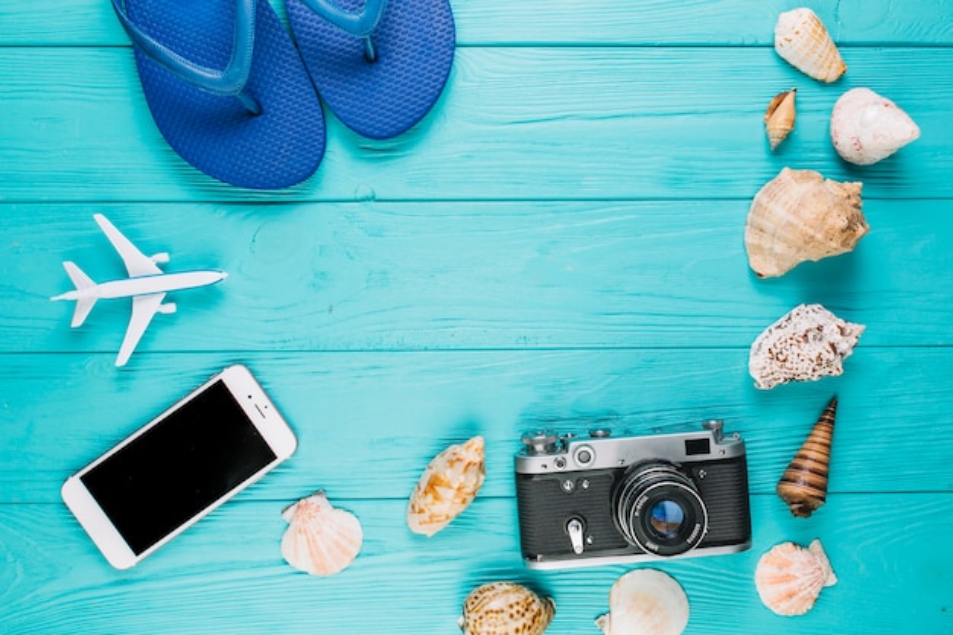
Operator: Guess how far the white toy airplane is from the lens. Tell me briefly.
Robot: Somewhere near 75 centimeters.
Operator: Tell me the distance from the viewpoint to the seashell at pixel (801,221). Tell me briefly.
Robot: Roughly 73 centimeters from the viewpoint.
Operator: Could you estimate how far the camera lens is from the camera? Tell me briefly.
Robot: Somewhere near 71 centimeters.
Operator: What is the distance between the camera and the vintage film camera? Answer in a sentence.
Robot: It's 71 centimeters away.
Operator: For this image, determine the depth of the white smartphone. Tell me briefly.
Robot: 76 centimeters or so.
